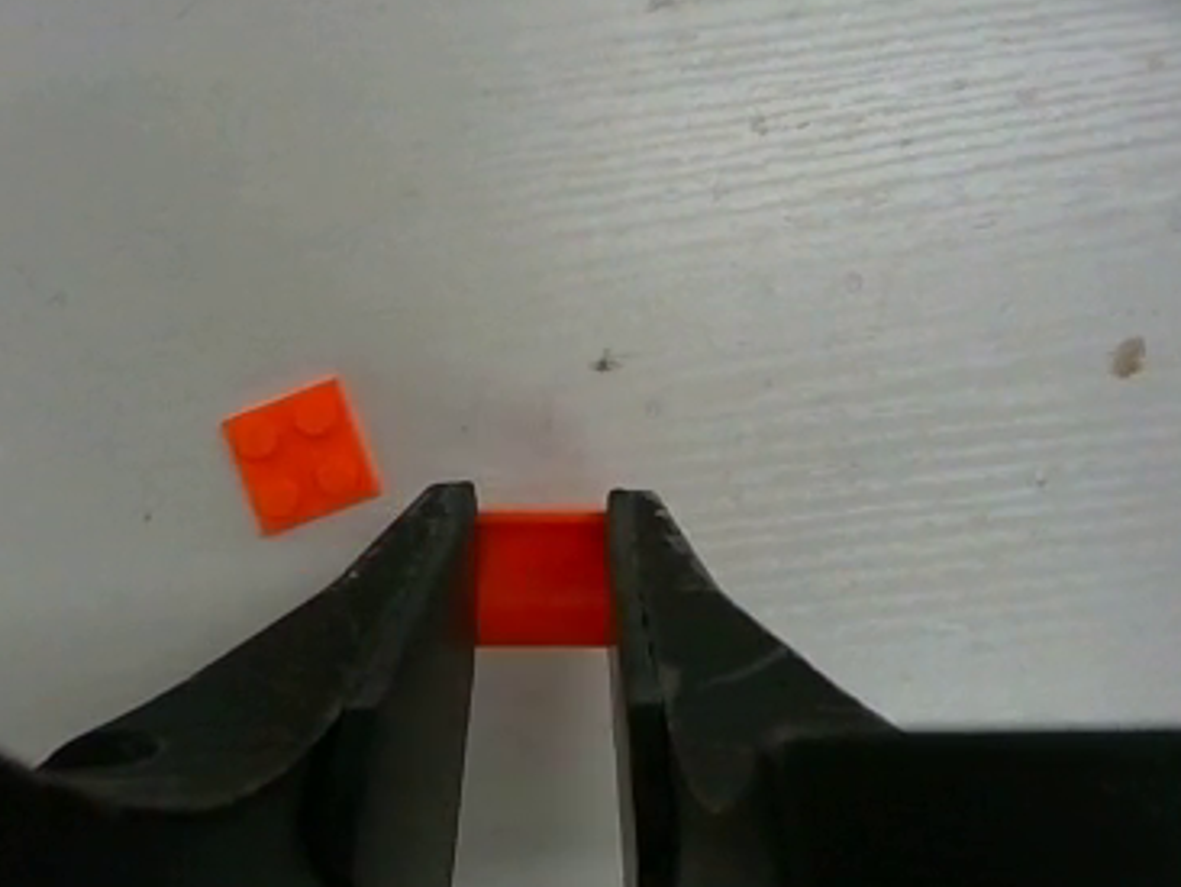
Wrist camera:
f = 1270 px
1. Which of the small orange lego near column 540, row 575 or the flat orange square lego near column 298, row 453 would a right-to-left scan of the image pass over first?
the small orange lego
2. To widen the gap between the small orange lego near column 540, row 575 and the flat orange square lego near column 298, row 453 by nudging only the flat orange square lego near column 298, row 453, which side of the flat orange square lego near column 298, row 453 do you touch, left or right, in the camera's view?
right
